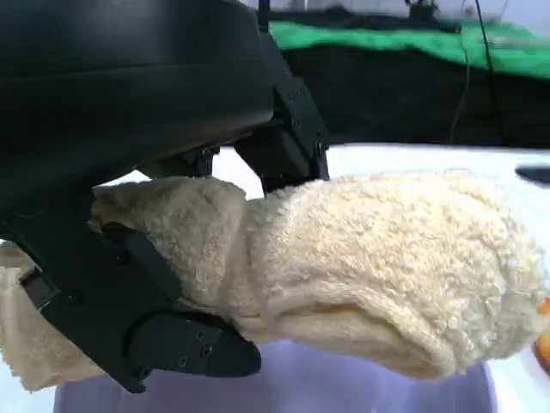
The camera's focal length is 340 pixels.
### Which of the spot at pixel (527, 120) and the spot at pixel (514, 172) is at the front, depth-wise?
Looks like the spot at pixel (514, 172).

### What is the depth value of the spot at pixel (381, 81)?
The depth is 26.1 in.

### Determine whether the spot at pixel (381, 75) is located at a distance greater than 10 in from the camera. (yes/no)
yes

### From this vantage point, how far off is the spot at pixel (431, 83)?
About 25.5 in.

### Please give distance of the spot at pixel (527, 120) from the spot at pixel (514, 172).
roughly 14.0 in

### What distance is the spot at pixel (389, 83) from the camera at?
Roughly 26.0 in from the viewpoint.

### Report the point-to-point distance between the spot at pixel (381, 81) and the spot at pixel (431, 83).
Approximately 3.8 in.

